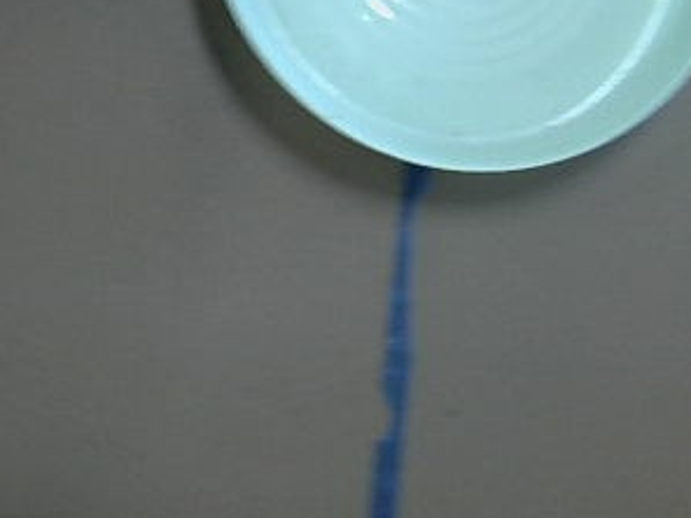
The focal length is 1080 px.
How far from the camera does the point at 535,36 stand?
395 mm

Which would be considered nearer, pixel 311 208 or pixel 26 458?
pixel 26 458

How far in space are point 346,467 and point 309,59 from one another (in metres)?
0.141

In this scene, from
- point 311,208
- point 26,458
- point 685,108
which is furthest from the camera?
point 685,108

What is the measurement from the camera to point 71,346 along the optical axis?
1.167 feet

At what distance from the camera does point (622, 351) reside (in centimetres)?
39.2

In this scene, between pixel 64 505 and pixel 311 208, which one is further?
pixel 311 208

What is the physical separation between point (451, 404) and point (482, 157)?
0.086 meters

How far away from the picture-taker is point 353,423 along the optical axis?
37.2 centimetres

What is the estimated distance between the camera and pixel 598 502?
0.386 metres

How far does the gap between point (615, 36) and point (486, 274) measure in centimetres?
9.7

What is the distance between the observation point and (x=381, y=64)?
15.02 inches

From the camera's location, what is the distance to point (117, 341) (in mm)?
359

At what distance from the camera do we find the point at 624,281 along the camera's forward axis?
0.395 metres

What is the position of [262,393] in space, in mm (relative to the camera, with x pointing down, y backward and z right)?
(46, -367, -28)

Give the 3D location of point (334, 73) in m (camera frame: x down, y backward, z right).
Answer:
(-0.064, -0.377, -0.004)

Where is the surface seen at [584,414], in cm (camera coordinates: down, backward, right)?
(5.5, -38.8, 8.3)

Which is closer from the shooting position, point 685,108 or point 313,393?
point 313,393

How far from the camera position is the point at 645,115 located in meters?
0.387

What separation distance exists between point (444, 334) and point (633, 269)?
0.238 feet

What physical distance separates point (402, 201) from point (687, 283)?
106mm

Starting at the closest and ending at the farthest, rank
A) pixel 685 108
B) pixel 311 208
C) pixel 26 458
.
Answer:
pixel 26 458
pixel 311 208
pixel 685 108

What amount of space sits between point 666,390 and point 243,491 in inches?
6.04
